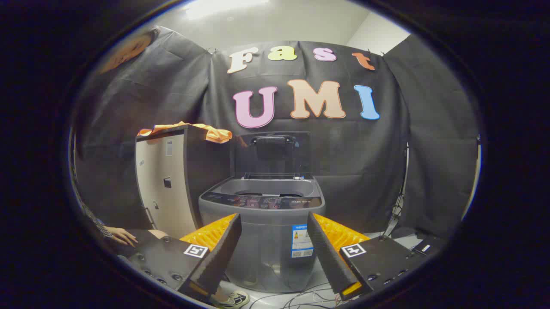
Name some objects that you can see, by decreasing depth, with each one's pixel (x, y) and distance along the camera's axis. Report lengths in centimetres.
- pink letter U: [244, 118], 83.4 cm
- black curtain: [357, 163], 73.5 cm
- blue letter I: [368, 112], 70.2 cm
- orange cloth: [213, 134], 46.3 cm

